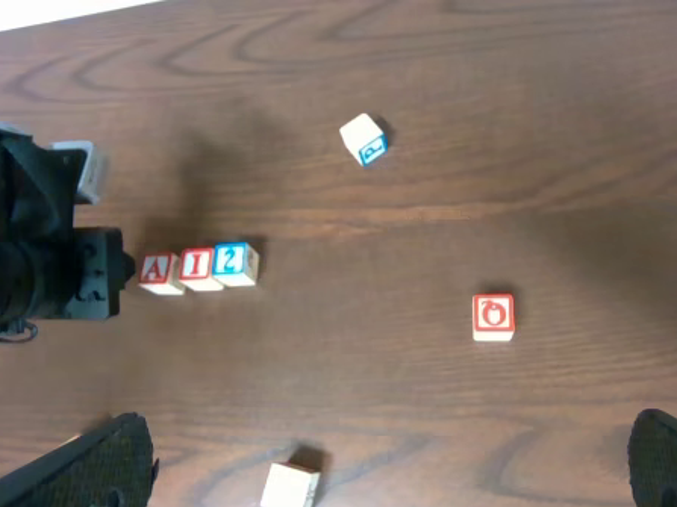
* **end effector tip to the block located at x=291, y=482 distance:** 295 millimeters.
